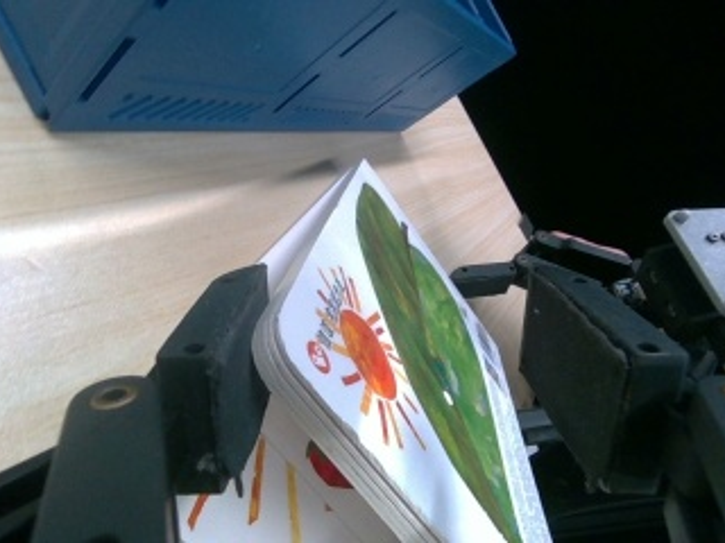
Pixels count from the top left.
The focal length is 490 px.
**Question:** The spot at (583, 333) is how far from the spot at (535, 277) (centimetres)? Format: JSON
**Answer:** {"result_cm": 1.9}

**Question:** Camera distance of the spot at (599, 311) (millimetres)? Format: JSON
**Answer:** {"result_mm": 80}

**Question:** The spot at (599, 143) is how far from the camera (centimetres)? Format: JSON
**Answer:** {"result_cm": 92.2}

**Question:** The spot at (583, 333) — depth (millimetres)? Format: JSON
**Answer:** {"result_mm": 80}

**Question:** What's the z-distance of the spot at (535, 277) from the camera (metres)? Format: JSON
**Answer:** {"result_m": 0.097}

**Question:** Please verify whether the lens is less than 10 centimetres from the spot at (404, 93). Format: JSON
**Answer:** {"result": false}

